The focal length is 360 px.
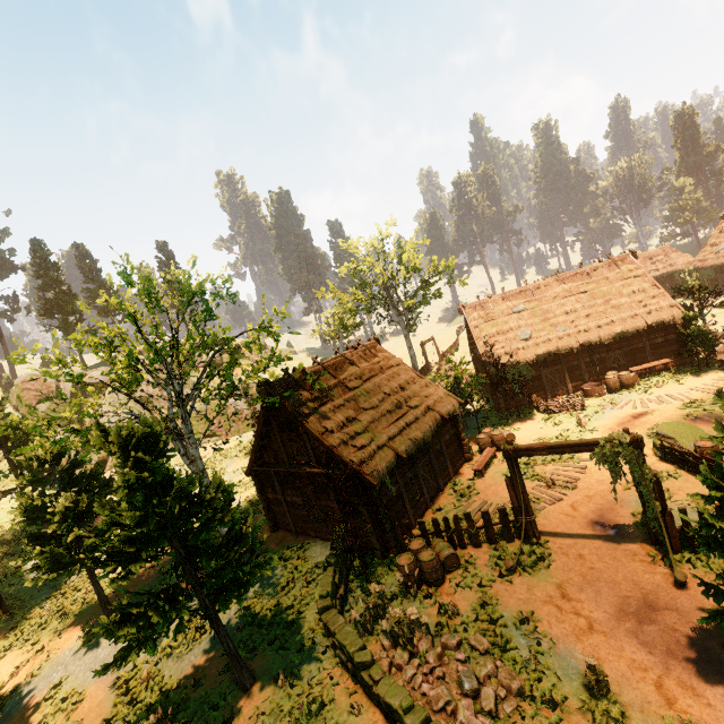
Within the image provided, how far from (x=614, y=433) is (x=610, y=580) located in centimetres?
423

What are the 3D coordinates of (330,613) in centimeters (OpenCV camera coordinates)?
(-94, 758, 1090)

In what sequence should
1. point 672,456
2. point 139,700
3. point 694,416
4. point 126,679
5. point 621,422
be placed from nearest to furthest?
point 139,700
point 126,679
point 672,456
point 694,416
point 621,422

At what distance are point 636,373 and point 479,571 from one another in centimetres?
1827

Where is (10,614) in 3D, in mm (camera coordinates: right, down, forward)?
(-19133, 13772, 19719)

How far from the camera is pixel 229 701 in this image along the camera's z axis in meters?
10.5

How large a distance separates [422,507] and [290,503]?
6.55 meters

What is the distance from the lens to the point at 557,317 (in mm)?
25531

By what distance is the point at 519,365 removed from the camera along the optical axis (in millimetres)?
25078

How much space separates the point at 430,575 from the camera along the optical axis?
12.0 metres

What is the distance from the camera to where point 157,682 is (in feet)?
39.9

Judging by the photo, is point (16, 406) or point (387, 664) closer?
point (387, 664)

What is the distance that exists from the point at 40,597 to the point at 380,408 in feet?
73.7

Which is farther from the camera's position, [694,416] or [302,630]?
[694,416]

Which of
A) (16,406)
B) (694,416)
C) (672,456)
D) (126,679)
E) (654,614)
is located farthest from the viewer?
(16,406)

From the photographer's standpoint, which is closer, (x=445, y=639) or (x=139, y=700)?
(x=445, y=639)

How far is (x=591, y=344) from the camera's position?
955 inches

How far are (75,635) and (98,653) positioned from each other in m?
2.83

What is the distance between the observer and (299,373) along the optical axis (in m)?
17.4

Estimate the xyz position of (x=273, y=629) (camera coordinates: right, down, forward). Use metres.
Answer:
(-3.10, 9.34, 12.64)

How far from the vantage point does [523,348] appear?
25094 millimetres

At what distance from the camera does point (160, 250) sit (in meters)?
58.1

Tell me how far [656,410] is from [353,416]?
16008 mm
